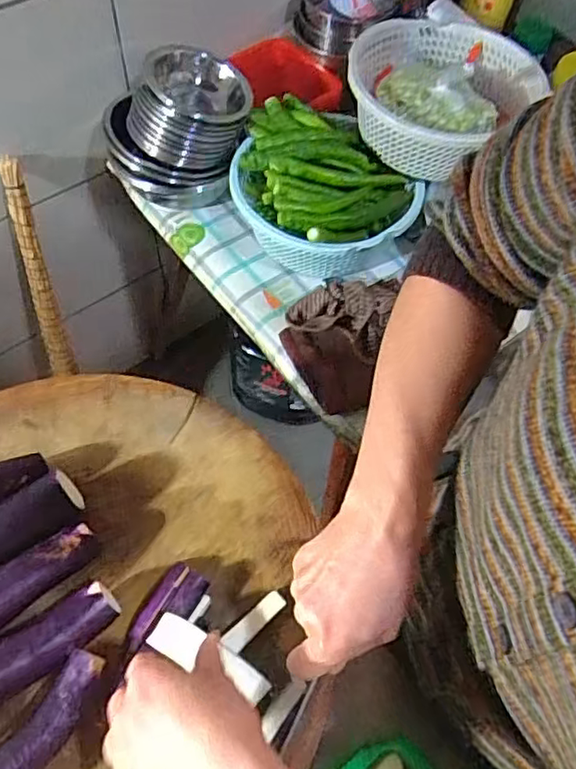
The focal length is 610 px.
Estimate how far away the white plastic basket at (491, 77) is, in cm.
89.0
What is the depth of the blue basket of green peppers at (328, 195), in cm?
90.7
